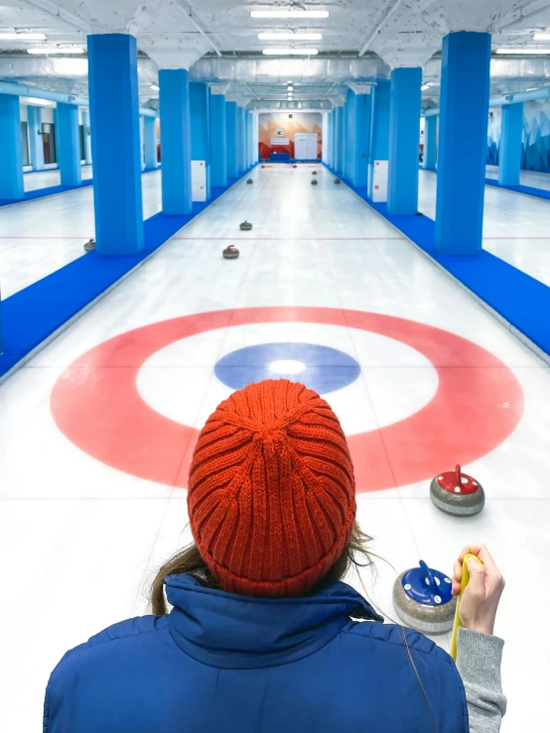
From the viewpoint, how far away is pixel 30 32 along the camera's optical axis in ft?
50.6

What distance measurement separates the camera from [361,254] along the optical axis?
1294 centimetres

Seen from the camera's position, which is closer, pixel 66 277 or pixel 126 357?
pixel 126 357

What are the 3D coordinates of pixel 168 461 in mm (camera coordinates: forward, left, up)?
(4656, 691, -617)

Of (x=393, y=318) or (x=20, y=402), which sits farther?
(x=393, y=318)

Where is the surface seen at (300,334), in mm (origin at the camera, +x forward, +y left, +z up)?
(7676, -270, 339)

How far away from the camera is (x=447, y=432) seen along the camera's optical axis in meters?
5.11

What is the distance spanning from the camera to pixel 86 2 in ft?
34.3

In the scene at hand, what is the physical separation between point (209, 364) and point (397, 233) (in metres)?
10.2

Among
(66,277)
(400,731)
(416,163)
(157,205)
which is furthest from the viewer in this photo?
(157,205)

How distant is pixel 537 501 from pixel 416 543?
89cm

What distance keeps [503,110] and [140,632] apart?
31.4 m

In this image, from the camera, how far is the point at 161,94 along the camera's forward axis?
57.2 feet

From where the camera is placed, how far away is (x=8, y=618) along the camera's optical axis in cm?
315

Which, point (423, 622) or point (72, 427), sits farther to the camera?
point (72, 427)

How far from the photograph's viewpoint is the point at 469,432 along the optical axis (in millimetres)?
5113

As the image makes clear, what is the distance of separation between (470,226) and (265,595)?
1191cm

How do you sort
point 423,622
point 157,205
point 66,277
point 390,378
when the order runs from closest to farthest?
point 423,622 < point 390,378 < point 66,277 < point 157,205

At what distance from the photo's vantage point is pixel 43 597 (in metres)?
3.29

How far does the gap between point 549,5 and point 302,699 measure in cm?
1367

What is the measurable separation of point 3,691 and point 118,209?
34.6 ft

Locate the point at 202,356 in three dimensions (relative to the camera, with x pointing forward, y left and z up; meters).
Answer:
(6.89, 0.70, 0.10)

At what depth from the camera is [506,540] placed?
3.76 meters
